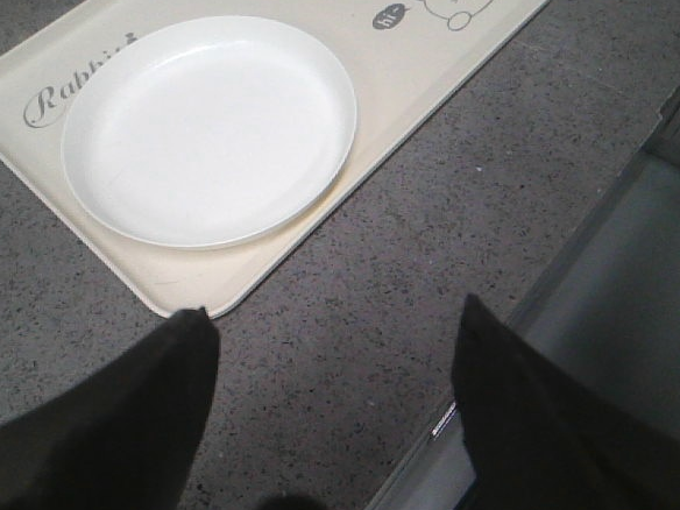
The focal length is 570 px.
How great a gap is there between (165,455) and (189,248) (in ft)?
0.769

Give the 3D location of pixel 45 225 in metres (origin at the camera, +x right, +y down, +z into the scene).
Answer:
(-0.179, -0.018, 0.348)

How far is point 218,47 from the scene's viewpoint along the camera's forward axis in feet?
1.301

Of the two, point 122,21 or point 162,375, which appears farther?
point 122,21

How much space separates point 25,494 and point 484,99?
36.0 cm

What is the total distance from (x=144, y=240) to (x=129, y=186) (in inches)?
1.95

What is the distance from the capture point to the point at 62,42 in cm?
41.7

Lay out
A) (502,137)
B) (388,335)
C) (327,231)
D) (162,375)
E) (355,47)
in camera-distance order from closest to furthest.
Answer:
(162,375)
(388,335)
(327,231)
(502,137)
(355,47)

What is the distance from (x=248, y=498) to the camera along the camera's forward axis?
27.4 centimetres

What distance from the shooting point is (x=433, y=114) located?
1.214ft

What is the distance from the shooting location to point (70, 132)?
1.166 feet

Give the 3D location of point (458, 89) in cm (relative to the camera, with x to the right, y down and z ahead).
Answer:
(7.9, -11.1, 37.8)

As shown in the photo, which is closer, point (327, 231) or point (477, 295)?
point (477, 295)

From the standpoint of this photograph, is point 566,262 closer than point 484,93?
Yes

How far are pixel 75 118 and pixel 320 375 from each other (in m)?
0.227

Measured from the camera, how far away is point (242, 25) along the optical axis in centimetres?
39.2

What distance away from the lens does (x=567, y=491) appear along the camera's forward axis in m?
0.077

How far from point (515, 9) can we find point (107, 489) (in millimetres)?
418

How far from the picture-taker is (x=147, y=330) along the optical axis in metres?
0.313

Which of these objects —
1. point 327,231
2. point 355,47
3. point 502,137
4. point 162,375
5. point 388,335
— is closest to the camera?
point 162,375

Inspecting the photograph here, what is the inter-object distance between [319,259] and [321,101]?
111 mm

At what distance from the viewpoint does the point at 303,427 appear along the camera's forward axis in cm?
28.7

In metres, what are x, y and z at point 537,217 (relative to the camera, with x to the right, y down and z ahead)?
(0.114, -0.022, 0.332)
